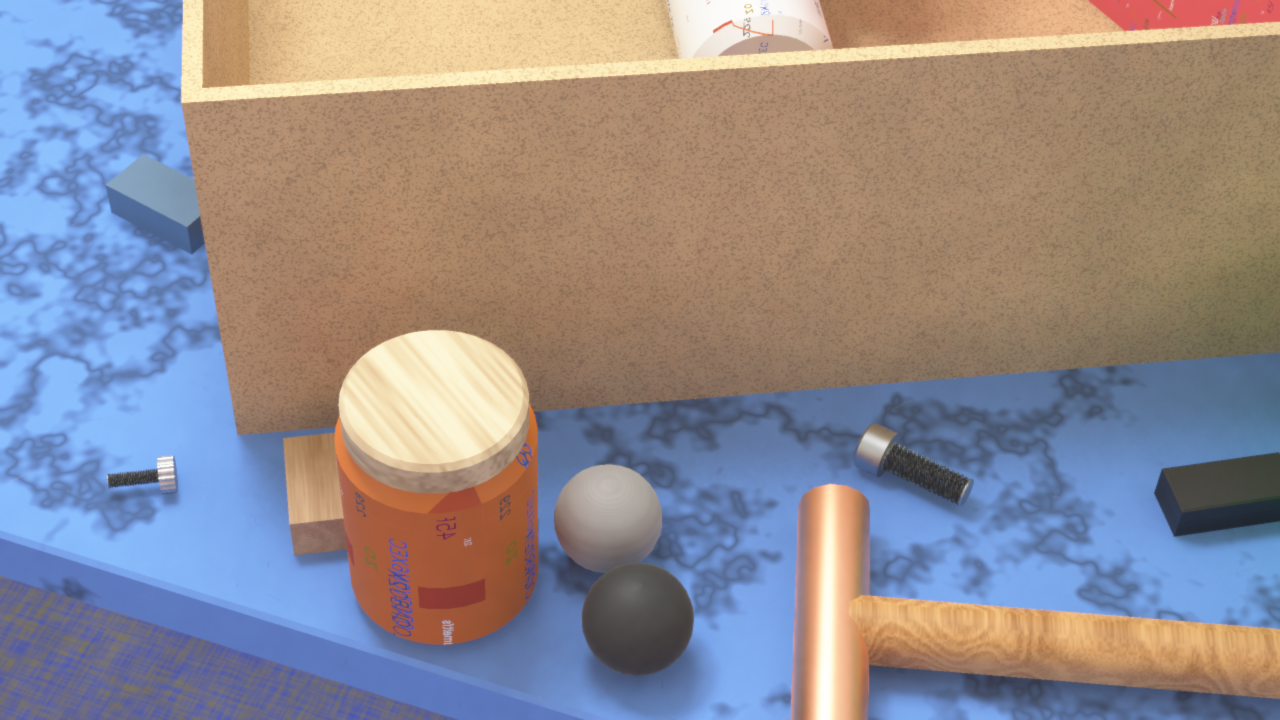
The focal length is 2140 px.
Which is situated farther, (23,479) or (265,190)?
(23,479)

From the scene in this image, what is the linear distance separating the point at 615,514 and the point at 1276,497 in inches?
9.94

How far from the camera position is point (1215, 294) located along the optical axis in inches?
33.43

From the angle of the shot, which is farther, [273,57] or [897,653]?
[273,57]

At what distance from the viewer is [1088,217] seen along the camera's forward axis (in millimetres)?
807

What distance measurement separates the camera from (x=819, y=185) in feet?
2.546

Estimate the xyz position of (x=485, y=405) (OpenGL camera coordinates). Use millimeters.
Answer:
(-52, -15, -715)

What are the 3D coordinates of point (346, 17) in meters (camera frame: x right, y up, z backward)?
(-0.138, 0.161, -1.005)

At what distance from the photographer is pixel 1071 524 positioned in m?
0.817

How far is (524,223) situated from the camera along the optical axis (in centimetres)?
77.1

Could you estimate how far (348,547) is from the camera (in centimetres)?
75.9

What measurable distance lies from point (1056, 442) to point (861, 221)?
0.422 ft

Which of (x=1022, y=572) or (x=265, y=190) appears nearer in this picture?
(x=265, y=190)

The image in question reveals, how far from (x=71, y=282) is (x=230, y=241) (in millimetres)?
158

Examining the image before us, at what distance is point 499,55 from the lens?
99.0 cm

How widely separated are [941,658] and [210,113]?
1.032 ft

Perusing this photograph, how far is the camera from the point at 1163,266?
0.833m
